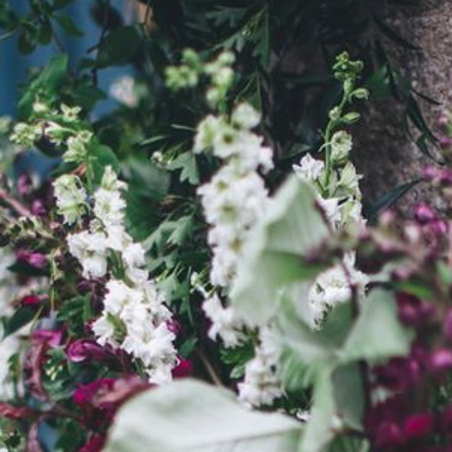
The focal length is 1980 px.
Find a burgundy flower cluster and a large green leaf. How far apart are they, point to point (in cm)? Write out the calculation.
Burgundy flower cluster: at (433, 361), depth ~ 104.4 cm
Large green leaf: at (197, 437), depth ~ 108.0 cm
Gap in the image plane ~ 13.0 cm
Depth gap = 108.0 - 104.4 = 3.6 cm
Straight-line distance = sqrt(gap in the image plane**2 + depth gap**2) = sqrt(13.0**2 + 3.6**2) = 13.5 cm
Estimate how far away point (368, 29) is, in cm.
143.2
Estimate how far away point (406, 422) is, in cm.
106.5
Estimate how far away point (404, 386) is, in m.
1.070
